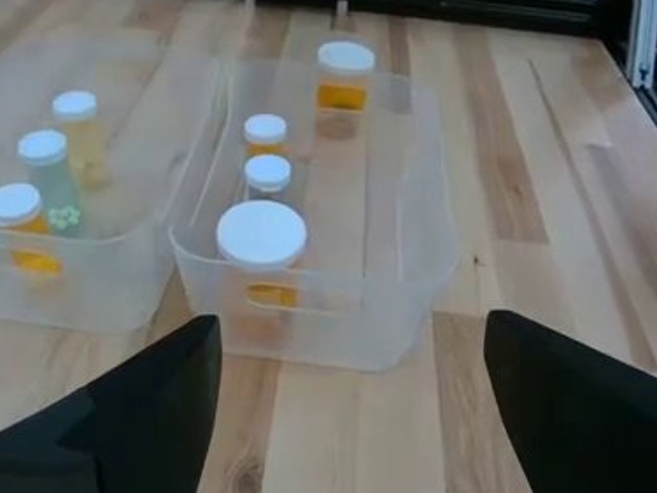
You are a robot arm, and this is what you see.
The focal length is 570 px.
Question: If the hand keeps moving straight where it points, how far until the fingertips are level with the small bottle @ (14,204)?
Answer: 18.5 cm.

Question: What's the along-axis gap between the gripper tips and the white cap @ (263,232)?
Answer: 17.3 cm.

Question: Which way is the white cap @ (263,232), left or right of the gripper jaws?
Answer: Left.

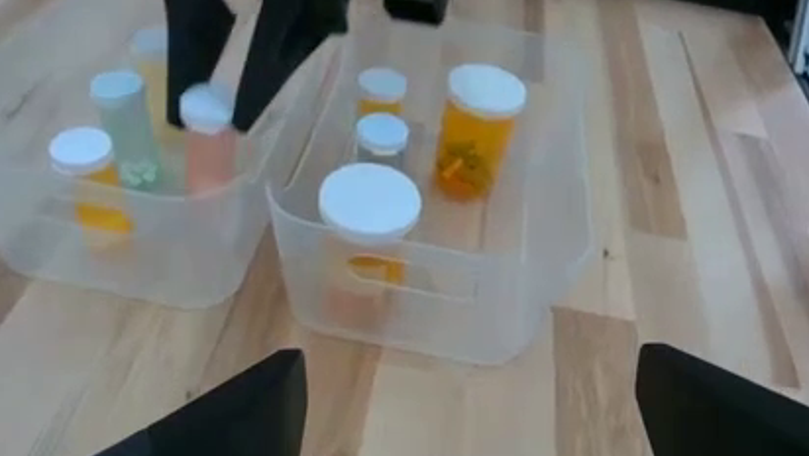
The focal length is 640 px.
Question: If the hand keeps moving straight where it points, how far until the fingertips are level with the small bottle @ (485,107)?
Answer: 25.8 cm.

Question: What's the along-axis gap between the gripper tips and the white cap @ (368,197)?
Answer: 17.7 cm.

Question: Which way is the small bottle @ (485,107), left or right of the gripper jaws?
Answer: Right.

